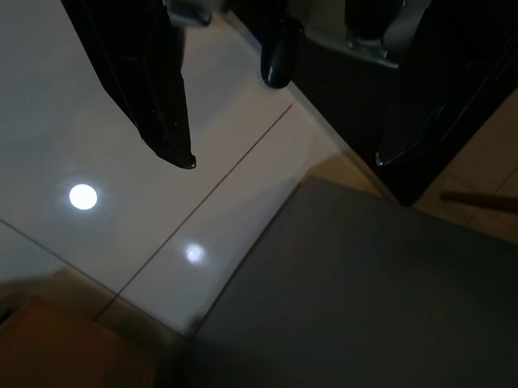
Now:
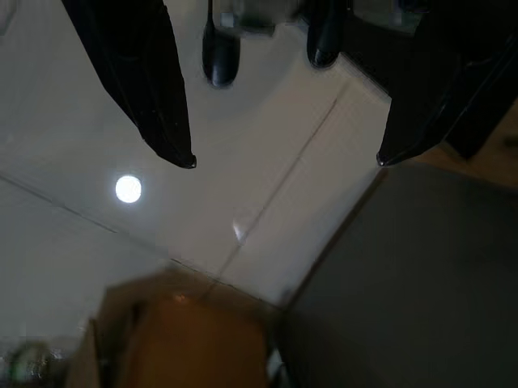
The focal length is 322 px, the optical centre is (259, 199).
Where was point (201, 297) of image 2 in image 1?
[94, 312]
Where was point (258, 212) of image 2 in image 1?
[178, 225]
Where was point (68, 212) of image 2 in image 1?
out of view
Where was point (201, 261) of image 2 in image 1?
[101, 269]
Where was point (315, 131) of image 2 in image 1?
[251, 149]
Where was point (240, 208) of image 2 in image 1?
[158, 217]
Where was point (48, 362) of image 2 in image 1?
out of view
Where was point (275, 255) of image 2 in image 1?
[189, 276]
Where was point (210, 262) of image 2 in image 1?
[112, 272]
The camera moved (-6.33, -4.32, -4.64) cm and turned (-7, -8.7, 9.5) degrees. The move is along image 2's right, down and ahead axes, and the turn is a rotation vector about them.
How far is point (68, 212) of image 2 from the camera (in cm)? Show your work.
In image 1: out of view, so can't triangulate
Estimated depth ≈ 65.3 cm
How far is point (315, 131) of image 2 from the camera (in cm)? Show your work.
In image 1: (251, 149)
Lens distortion: small
Without the rotation = (251, 149) rotated by (7, 8.7, -9.5) degrees = (289, 105)
Shift in x = 289 − 315 = -26 px
Pixels from centre = 289 − 259 = 30 px
Depth = (focal length × move right − pixels from centre × move ahead) / shift = (322 × (-6.33) − 30 × (-4.64)) / (-26) = (-2038.26 − (-139.2)) / (-26) = -1899.06 / (-26) = 73.0 cm
